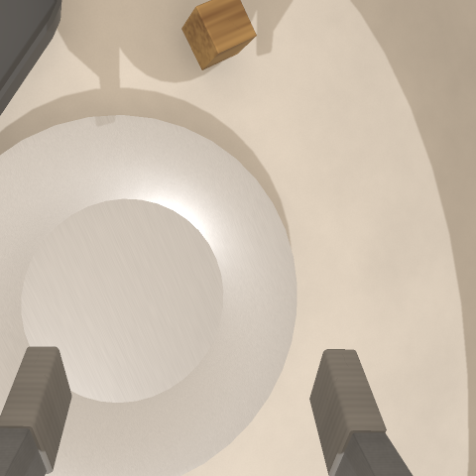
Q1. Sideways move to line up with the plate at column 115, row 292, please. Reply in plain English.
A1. For the plate: 4.0 cm left.

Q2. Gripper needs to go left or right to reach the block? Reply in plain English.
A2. Going by the photo, right.

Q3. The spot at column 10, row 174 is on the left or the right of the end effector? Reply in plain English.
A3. It's left for the spot at column 10, row 174.

